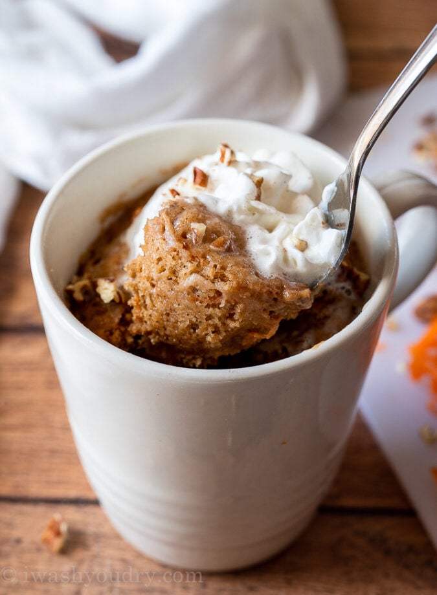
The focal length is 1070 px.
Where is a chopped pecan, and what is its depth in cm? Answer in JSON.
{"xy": [56, 533], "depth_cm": 29.8}
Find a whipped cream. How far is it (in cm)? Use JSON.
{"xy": [257, 210], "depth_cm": 24.5}
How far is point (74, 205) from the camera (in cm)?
26.4
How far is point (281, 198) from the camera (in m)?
0.252
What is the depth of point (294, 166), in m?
0.261
